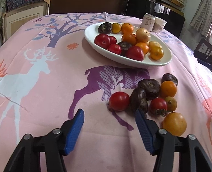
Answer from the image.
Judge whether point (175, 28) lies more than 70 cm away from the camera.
yes

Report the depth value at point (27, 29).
31.0 cm

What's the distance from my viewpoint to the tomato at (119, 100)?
14.2 cm

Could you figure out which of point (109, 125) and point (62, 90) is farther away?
point (62, 90)

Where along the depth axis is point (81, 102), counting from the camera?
15.8 cm

